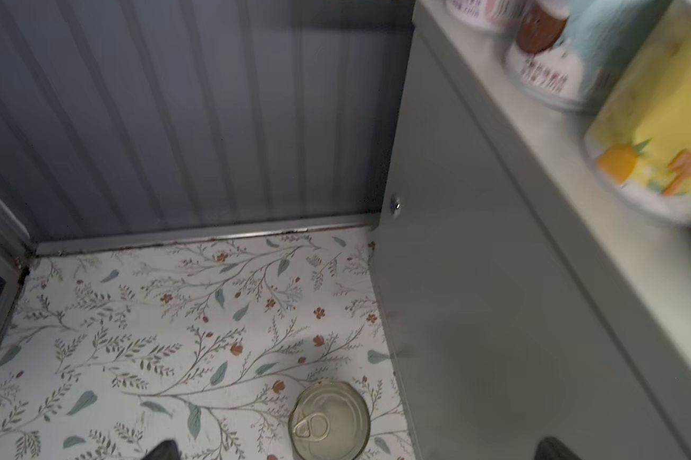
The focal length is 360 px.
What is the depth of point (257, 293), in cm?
51.6
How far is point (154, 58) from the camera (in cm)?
40.3
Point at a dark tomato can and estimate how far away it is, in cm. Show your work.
Position in the image: (329, 430)
Edge pixels: (288, 427), (370, 427)
Apparent size = 370 - 288 = 82 px
True size: about 7.4 cm
Depth = focal length * true size / apparent size = 360 * 7.4 / 82 = 32.5 cm
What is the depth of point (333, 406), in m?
0.333
